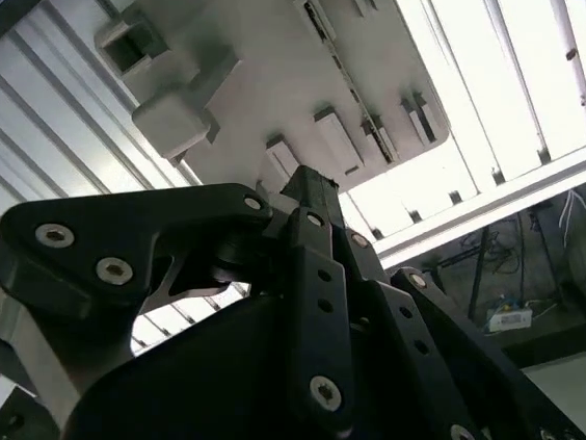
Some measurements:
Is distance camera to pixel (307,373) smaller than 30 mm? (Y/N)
N
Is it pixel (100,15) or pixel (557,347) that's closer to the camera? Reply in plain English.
When pixel (100,15) and pixel (557,347) are compared by distance to the camera, the closer is pixel (100,15).
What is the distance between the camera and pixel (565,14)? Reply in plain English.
Judging by eye, pixel (565,14) is 298 mm from the camera.
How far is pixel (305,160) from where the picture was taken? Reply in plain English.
In camera coordinates, pixel (305,160) has a depth of 355 mm.
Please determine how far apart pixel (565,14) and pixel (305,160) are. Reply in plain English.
The segment joining pixel (565,14) and pixel (305,160) has a length of 219 mm.
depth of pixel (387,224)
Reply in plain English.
From the lens, pixel (387,224) is about 401 mm away.
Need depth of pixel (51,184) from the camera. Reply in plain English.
From the lens, pixel (51,184) is about 385 mm away.
